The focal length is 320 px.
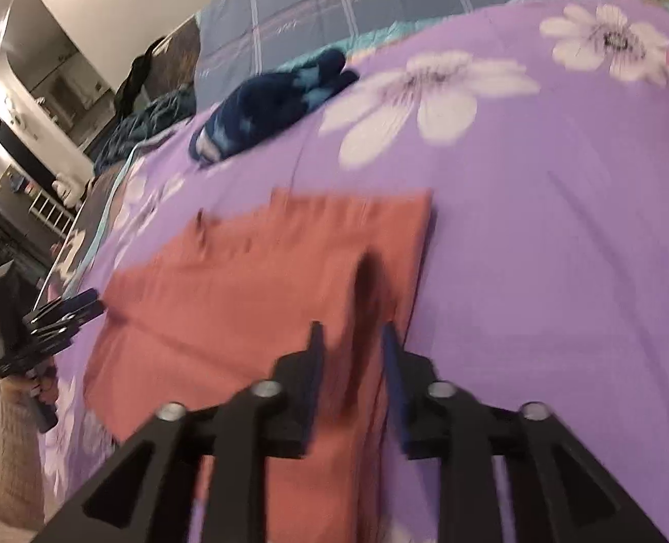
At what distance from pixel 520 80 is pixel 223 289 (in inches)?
13.09

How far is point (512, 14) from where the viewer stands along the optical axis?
0.322 meters

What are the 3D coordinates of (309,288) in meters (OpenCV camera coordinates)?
(-0.016, 0.010, 0.197)

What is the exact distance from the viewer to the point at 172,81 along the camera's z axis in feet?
3.431

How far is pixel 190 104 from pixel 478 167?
120.7 centimetres

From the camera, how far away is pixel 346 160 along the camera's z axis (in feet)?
0.861

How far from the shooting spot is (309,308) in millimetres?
188

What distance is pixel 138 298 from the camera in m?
0.331

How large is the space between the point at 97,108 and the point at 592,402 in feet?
14.609

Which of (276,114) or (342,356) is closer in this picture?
(342,356)

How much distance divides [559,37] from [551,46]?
36mm

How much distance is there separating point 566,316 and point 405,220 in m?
0.111

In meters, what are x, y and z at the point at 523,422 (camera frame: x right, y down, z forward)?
(0.048, 0.040, 0.063)

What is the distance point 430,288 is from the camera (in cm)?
16.4

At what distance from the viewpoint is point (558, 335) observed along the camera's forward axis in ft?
0.368

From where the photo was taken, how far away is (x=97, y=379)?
0.291 meters

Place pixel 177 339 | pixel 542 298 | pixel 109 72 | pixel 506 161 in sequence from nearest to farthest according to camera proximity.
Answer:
pixel 542 298
pixel 506 161
pixel 177 339
pixel 109 72

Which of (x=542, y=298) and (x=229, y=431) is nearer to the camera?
(x=229, y=431)

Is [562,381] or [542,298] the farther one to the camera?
[542,298]

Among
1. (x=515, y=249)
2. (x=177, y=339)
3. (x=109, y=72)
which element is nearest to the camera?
(x=515, y=249)

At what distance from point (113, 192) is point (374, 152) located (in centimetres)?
86.7

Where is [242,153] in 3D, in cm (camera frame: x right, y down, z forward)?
(-13.8, -17.3, 42.8)

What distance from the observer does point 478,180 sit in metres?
0.180
